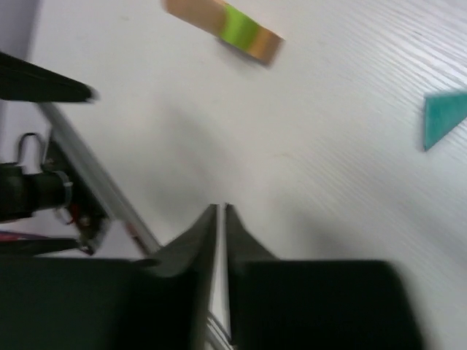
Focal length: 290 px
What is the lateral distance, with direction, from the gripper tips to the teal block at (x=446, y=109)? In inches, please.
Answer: To line the gripper up with the teal block at (x=446, y=109), it needs to move 6.1 in to the right.
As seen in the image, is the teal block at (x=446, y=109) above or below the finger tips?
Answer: The teal block at (x=446, y=109) appears above the finger tips in the image.
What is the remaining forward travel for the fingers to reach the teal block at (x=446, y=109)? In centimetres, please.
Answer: Moving straight along its axis, the tool tip reaches the level of the teal block at (x=446, y=109) after 8.2 cm.
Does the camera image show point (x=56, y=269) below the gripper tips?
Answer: Yes.
